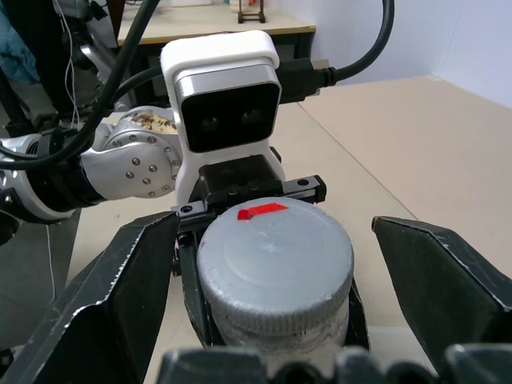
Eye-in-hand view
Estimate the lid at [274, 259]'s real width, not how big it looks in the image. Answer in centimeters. 4.5
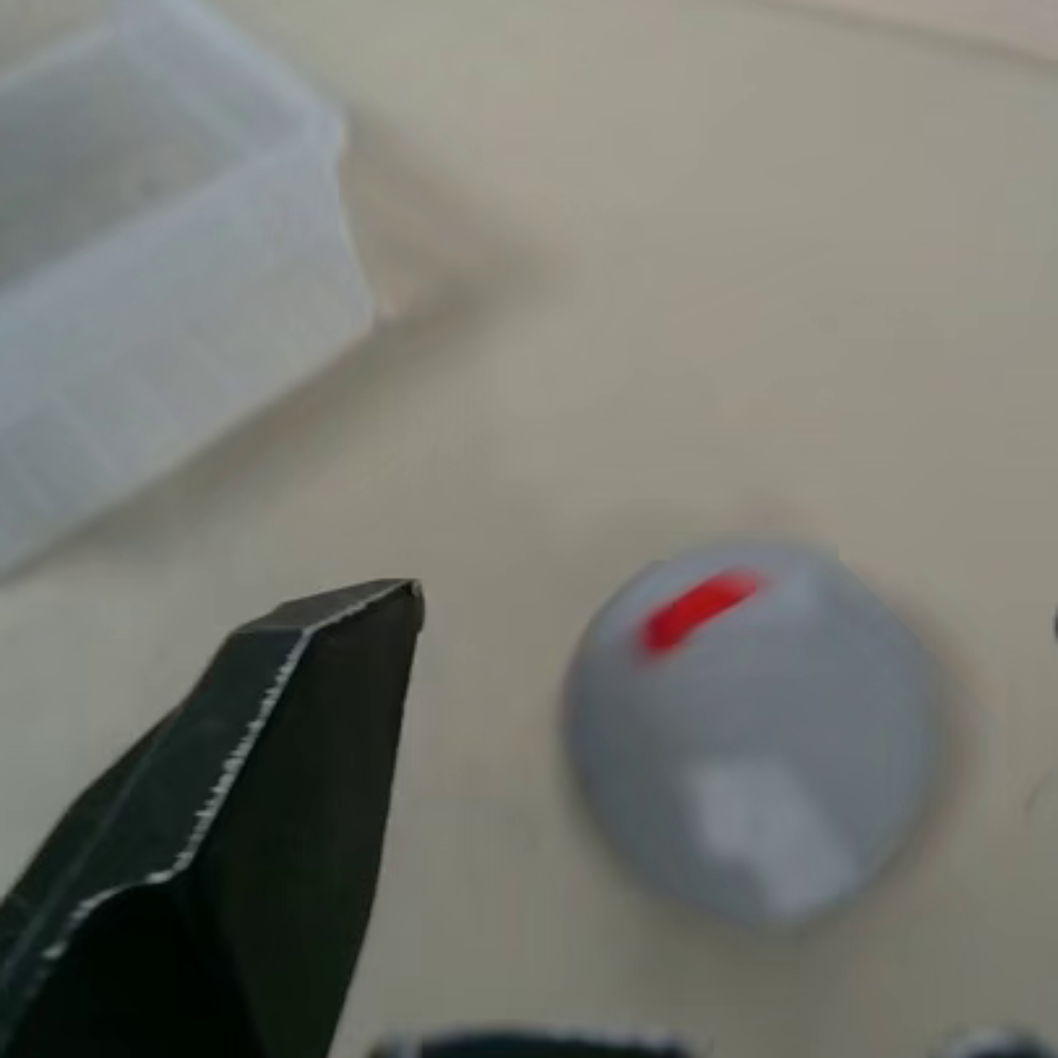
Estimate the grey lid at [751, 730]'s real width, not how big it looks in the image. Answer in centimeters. 6.2
